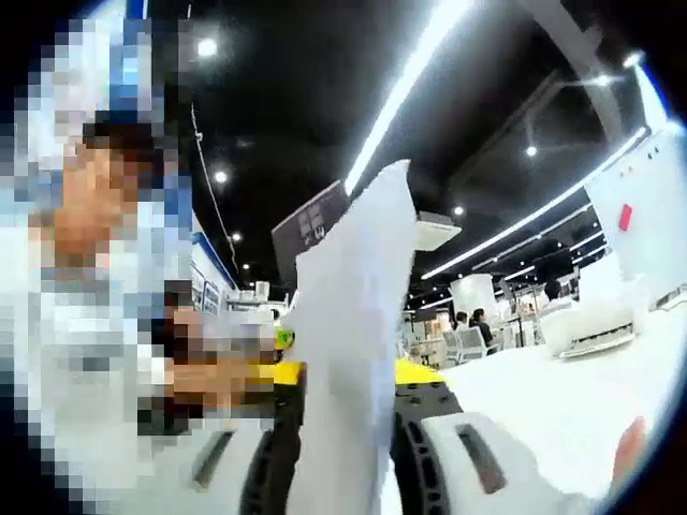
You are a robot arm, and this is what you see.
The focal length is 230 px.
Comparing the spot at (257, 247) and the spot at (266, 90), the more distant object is the spot at (257, 247).
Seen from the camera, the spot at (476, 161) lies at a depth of 7.6 feet.
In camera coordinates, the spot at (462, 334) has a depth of 9.5 feet.
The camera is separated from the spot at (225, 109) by 5.5 feet.
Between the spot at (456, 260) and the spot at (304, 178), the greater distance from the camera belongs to the spot at (456, 260).
